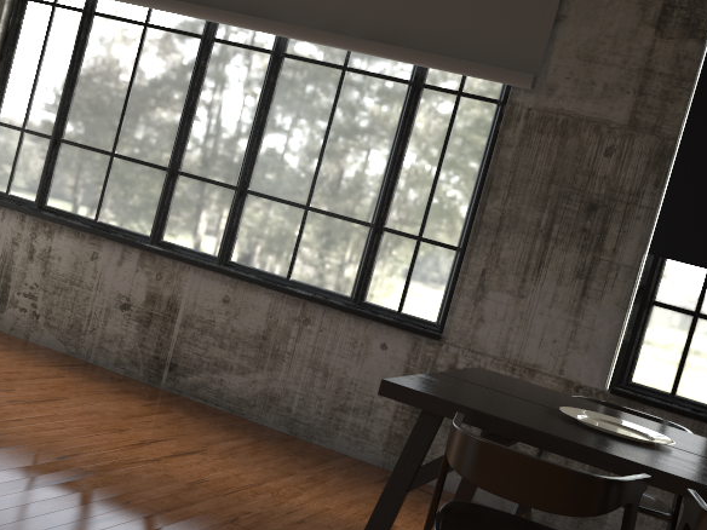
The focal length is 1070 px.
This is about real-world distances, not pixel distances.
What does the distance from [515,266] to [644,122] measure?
1.24 metres

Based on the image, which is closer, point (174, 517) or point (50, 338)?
point (174, 517)

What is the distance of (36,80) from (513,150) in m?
4.01

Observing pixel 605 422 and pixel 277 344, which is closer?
pixel 605 422

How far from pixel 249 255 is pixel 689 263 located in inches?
123

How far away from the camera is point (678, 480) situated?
3982 millimetres

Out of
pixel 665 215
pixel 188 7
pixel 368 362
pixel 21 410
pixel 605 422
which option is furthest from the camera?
pixel 188 7

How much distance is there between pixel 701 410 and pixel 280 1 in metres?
4.07

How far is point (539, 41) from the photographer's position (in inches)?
280

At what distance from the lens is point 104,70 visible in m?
8.50

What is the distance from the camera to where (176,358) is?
26.3 ft

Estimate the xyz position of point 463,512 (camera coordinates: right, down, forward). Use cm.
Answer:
(44, 99, 425)

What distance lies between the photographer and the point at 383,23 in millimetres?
7519

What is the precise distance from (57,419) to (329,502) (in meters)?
1.70

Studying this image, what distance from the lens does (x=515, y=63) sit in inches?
281

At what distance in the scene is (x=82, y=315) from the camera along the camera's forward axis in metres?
8.33

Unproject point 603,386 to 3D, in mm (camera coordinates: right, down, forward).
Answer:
(1609, 783, 6869)

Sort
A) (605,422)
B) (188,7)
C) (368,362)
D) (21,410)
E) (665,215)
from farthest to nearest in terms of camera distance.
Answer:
1. (188,7)
2. (368,362)
3. (665,215)
4. (21,410)
5. (605,422)

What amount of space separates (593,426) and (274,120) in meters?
4.07

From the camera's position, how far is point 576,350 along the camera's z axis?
6.95 meters

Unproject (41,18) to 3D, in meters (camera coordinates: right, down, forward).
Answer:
(-2.52, -1.99, 8.75)

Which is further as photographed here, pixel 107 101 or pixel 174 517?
pixel 107 101

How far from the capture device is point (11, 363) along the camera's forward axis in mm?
7524
